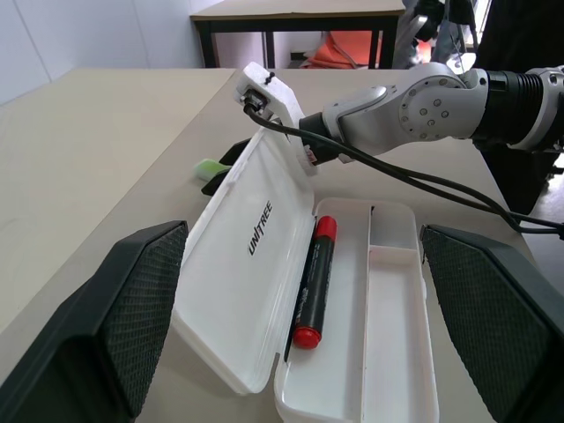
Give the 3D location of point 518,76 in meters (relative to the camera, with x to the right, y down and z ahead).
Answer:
(0.178, -0.105, 0.257)

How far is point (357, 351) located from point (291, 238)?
94 mm

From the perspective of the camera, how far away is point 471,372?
7.6cm

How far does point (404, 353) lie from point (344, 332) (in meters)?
0.04

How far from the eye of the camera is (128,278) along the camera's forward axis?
0.07m

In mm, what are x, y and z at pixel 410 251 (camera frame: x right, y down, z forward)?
(93, 27, 251)

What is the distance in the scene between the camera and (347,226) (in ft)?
0.93

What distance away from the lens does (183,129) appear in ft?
1.52

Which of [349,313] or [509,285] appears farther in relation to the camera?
[349,313]

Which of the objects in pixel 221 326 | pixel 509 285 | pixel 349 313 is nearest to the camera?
pixel 509 285

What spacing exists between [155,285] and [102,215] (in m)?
0.28

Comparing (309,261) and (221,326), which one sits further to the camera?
(309,261)

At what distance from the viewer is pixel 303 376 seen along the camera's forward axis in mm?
191

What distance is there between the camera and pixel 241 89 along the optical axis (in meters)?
0.28

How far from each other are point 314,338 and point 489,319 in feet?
0.48

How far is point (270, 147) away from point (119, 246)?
7.53 inches

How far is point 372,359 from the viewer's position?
19.8 cm

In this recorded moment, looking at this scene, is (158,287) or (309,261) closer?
(158,287)

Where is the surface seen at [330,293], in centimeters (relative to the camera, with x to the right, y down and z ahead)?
(3.3, 5.3, 23.6)

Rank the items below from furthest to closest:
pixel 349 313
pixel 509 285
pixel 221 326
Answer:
pixel 349 313 → pixel 221 326 → pixel 509 285

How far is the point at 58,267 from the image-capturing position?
0.27 metres

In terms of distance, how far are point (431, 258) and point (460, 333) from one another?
0.02 meters

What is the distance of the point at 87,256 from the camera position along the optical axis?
0.922 ft
